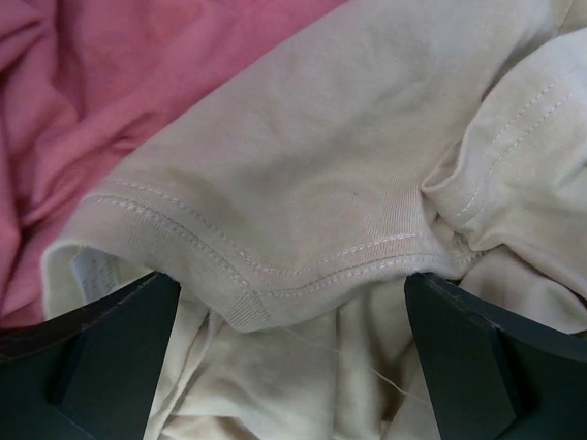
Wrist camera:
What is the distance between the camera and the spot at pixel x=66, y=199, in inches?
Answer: 6
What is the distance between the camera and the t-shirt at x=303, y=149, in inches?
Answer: 5
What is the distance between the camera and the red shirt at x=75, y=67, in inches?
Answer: 7
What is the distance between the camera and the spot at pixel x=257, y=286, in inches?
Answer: 5
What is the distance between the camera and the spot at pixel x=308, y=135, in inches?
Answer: 5
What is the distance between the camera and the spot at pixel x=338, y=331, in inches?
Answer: 6
